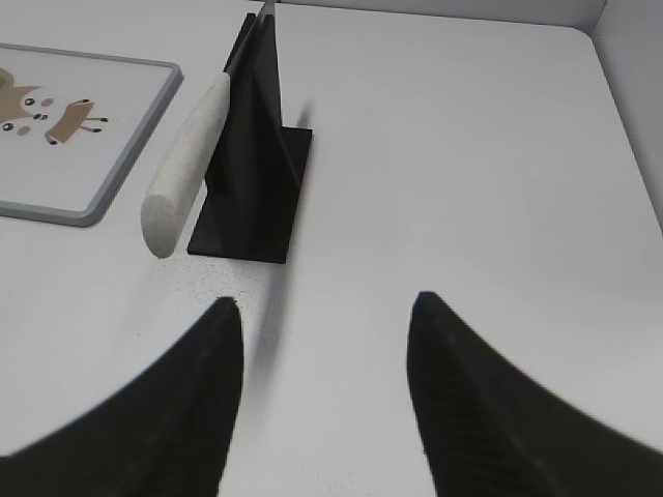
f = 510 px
I want to know how far the pale side panel seen at <634, 93> is from point <636, 386>. Roughly is fine.
Around 31 centimeters.

What is the distance between point <258, 270> and point <201, 342>, measured point to point? Roughly is fine.
Around 30 centimeters.

The pale side panel seen at <634, 93> is less than 100 centimeters from camera, true?
Yes.

How much distance separates the camera from point <153, 41>? Roughly is fine.
Around 58 centimeters.

What distance is point <258, 270> from the camera at? Roughly is fine.
Around 40 centimeters.

What is the true 3D distance from point <506, 314> to point <545, 227>? Roughly is fine.
Around 10 centimeters.

